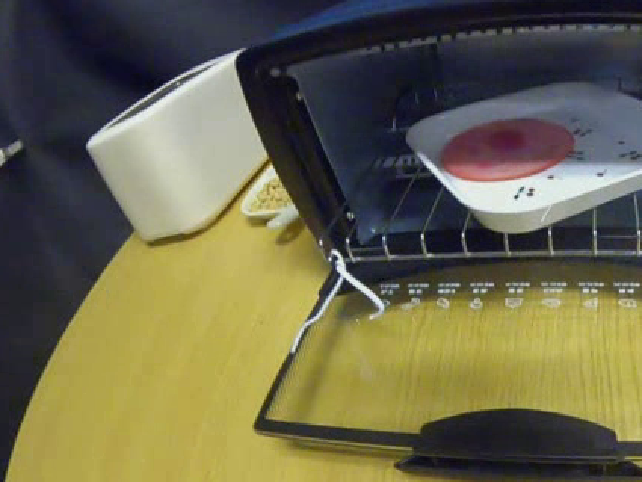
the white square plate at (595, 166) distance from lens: 23 centimeters
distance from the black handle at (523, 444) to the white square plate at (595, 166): 17 centimeters
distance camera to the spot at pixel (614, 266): 25 centimeters
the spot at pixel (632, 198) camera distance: 23 centimeters
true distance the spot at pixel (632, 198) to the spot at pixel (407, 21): 16 centimeters
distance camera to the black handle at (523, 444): 16 centimeters
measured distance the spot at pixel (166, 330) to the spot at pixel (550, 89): 35 centimeters
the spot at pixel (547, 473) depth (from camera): 16 centimeters
